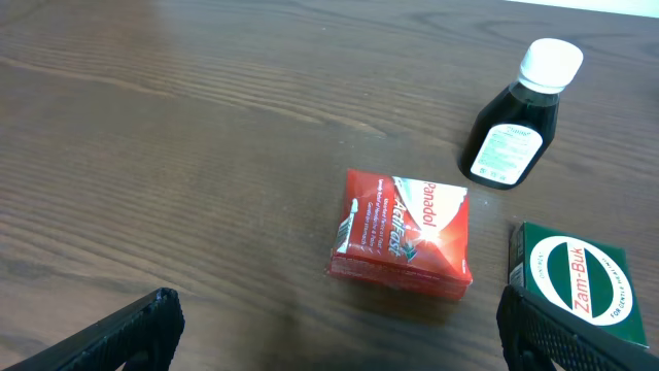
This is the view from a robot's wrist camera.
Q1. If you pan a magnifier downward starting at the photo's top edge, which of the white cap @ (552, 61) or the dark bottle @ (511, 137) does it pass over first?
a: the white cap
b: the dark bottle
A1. a

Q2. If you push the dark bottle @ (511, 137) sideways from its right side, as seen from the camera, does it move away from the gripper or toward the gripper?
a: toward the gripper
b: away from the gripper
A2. a

